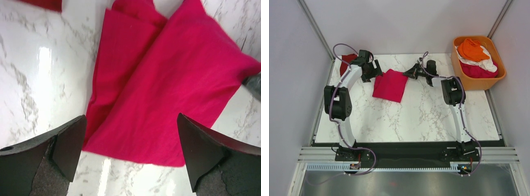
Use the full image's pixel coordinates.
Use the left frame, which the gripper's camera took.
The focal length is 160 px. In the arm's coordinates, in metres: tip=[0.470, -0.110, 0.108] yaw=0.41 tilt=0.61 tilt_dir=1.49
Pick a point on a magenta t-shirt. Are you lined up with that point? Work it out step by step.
Magenta t-shirt: at (171, 90)
Where the gripper would land if it went straight down: (114, 95)
Gap right in the picture ≈ 0.079 m
Gap up in the picture ≈ 0.001 m
Picture right, in the arm's axes = (cos(yaw), sin(yaw)) = (cos(0.41), sin(0.41)) = (0.917, 0.399)
Picture up, in the arm's axes = (-sin(yaw), cos(yaw)) = (-0.399, 0.917)
Move = gap right × picture right + gap up × picture up = 0.079 × (0.917, 0.399) + 0.001 × (-0.399, 0.917) = (0.072, 0.032) m
New position = tip + move = (0.470, -0.110) + (0.072, 0.032) = (0.542, -0.078) m
Distance to move = √(0.072² + 0.032²) = 0.079 m
Lined up (within 0.02 m)? 0.079 ≥ 0.02, so no
